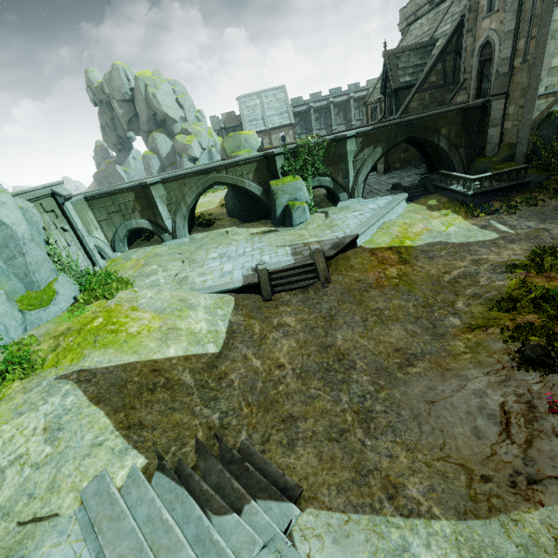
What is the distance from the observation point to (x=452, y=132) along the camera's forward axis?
2033cm

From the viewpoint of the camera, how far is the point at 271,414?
835cm

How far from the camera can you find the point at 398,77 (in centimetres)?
2580

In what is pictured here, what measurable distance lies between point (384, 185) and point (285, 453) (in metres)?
23.5

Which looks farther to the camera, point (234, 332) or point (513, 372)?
point (234, 332)

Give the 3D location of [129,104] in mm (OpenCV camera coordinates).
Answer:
(-26110, -30525, 48719)

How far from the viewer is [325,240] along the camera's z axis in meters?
16.6

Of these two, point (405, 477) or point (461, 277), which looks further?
point (461, 277)

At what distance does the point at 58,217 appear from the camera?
1731 cm

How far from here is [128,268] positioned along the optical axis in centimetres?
1906

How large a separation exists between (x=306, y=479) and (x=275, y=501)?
900 mm

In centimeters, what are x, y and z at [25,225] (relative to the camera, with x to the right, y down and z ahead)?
(-1072, -227, 1180)

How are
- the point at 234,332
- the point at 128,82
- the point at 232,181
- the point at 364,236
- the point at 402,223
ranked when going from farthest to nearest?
the point at 128,82 > the point at 232,181 > the point at 402,223 > the point at 364,236 > the point at 234,332

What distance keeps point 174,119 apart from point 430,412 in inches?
2100

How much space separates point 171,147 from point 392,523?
55.0m

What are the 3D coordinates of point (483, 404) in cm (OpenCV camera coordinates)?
(517, 317, 706)

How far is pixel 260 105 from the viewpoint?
4831cm

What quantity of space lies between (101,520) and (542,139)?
91.5ft

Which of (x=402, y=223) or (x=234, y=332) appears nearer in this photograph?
(x=234, y=332)

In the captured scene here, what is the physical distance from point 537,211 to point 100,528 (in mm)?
23605

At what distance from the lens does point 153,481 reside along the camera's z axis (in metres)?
6.59

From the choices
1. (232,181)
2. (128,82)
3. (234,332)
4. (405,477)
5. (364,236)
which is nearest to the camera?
(405,477)

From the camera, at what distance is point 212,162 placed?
23219 mm
